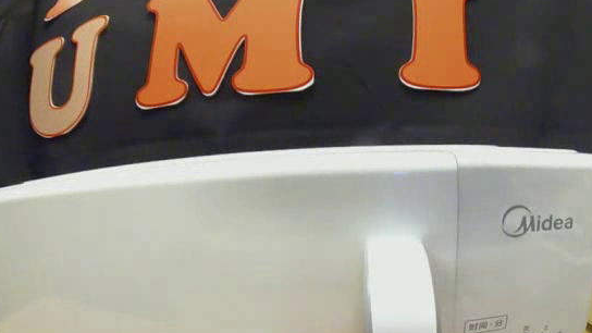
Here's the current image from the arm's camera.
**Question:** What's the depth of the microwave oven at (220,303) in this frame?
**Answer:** 132 millimetres.

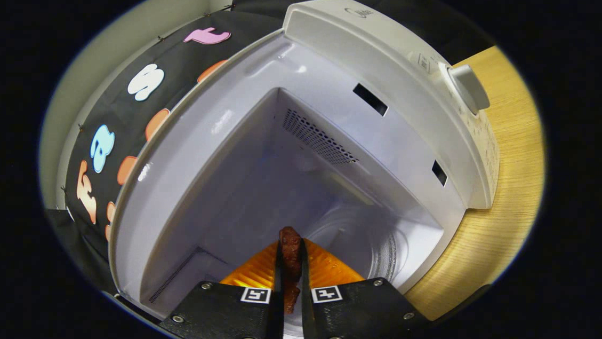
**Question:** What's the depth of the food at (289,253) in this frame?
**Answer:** 109 millimetres.

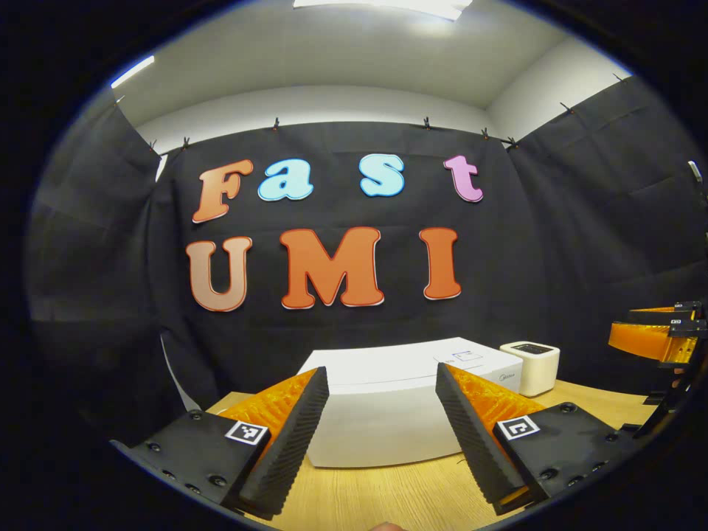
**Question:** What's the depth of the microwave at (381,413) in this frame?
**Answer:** 307 millimetres.

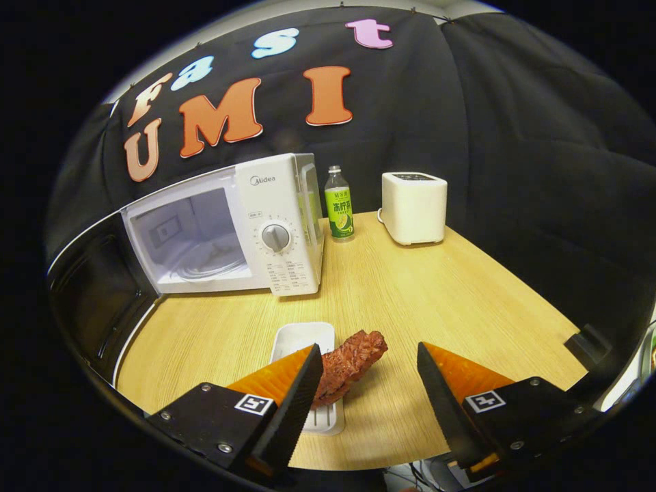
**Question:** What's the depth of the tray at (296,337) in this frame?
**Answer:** 245 millimetres.

